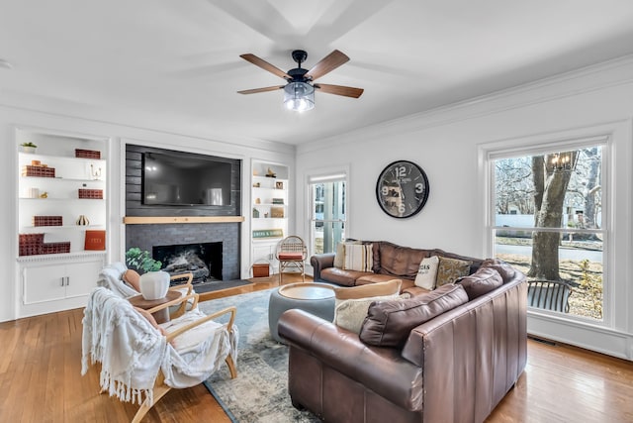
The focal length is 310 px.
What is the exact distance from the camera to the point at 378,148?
494 cm

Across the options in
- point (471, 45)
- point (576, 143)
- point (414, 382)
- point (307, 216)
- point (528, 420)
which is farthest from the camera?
point (307, 216)

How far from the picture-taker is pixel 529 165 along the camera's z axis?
348cm

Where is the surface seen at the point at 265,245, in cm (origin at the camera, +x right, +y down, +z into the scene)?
(-104, 68, 624)

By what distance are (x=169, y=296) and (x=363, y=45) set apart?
281 centimetres

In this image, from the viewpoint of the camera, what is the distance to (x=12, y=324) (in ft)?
11.9

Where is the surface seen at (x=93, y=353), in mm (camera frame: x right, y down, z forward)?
(-1519, 963, 2086)

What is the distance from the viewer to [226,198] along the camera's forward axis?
571 centimetres

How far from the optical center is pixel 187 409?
2109mm

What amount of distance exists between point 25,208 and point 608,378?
656 centimetres

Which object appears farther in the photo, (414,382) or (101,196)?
(101,196)

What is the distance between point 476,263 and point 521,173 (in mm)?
1156

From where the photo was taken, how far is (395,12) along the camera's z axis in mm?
2117

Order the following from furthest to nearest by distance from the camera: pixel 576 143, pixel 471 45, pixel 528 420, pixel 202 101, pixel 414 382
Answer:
1. pixel 202 101
2. pixel 576 143
3. pixel 471 45
4. pixel 528 420
5. pixel 414 382

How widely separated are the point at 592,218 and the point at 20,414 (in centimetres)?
499

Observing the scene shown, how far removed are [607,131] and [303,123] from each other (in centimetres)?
362

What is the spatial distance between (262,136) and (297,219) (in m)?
1.89

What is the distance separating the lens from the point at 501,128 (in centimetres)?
357

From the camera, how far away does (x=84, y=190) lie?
14.1 feet

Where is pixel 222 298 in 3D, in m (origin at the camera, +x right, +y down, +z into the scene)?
(-1.41, 1.30, 4.56)

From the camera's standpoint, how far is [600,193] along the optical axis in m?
2.99

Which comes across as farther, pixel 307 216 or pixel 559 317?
pixel 307 216

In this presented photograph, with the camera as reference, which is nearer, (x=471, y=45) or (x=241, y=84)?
(x=471, y=45)
